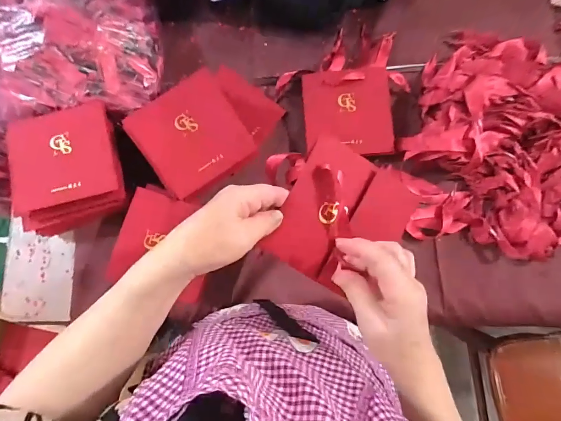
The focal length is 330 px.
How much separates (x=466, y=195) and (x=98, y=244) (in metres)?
0.623

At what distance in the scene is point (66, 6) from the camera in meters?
0.473

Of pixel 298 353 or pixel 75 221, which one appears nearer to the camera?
pixel 298 353

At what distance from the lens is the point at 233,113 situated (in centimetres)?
49.3

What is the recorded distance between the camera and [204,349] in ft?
0.853

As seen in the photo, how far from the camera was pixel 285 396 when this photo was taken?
0.258m

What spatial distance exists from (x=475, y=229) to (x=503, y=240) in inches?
1.60

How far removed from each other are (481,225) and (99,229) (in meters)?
0.633

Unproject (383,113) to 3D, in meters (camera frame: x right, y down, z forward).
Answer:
(0.171, -0.161, 0.548)

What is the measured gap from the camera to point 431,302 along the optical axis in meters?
0.541

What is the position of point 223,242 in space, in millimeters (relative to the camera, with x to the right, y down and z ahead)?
(-48, 27, 279)

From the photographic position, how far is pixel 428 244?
0.547 meters

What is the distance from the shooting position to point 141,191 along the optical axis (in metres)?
0.502

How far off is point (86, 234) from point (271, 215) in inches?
15.71

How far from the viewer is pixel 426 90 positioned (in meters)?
0.543

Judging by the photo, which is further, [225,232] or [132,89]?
[132,89]

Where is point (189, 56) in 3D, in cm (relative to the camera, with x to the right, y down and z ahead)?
(-16.5, -27.8, 60.1)

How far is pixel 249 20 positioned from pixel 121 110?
11.48 inches

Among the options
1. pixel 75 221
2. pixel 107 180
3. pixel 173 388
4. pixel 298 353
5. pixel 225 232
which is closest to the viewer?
pixel 173 388

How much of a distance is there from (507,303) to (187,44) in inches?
27.59

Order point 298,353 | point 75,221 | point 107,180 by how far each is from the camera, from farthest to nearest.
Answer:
1. point 75,221
2. point 107,180
3. point 298,353

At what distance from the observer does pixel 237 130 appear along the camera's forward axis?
1.644ft

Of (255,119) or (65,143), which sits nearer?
(65,143)
